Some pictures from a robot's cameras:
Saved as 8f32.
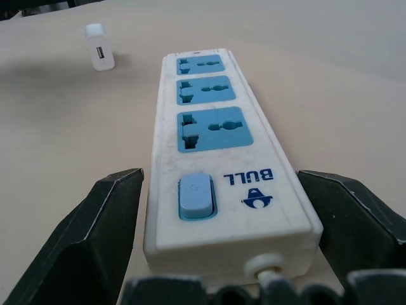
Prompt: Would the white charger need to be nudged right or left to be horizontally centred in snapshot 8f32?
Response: right

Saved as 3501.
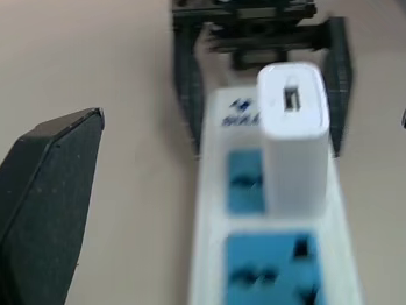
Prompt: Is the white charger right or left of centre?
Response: right

